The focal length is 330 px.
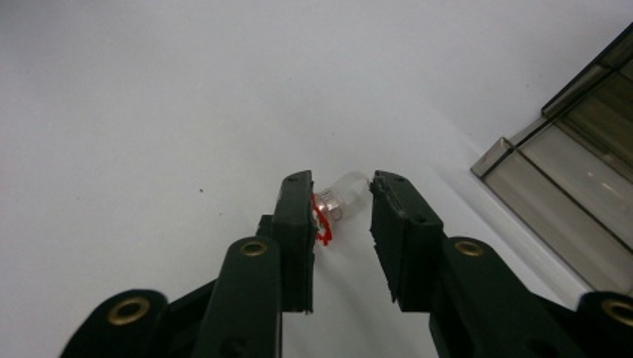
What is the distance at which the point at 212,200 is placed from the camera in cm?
14.9

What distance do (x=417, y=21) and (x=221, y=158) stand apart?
153 mm

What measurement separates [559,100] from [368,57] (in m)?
0.102

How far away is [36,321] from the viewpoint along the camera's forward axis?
12.5 cm

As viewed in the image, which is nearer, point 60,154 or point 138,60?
point 60,154

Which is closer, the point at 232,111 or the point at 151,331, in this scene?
the point at 151,331

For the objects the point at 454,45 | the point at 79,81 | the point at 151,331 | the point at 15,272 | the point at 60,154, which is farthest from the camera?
the point at 454,45

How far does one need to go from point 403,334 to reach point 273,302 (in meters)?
0.091

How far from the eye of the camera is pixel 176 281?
0.436 feet

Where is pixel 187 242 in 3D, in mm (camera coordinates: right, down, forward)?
(-55, 27, 140)

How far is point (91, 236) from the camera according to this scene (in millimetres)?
140

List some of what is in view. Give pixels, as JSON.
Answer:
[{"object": "small clear bulb", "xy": [344, 196]}]

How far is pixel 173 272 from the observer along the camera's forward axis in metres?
0.135

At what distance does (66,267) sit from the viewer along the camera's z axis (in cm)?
13.4

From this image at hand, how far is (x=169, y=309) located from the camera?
62 millimetres

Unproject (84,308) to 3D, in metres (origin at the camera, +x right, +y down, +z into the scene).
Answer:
(-0.092, 0.051, 0.127)

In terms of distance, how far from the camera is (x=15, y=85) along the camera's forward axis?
0.176 meters

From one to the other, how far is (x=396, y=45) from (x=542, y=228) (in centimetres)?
12.8
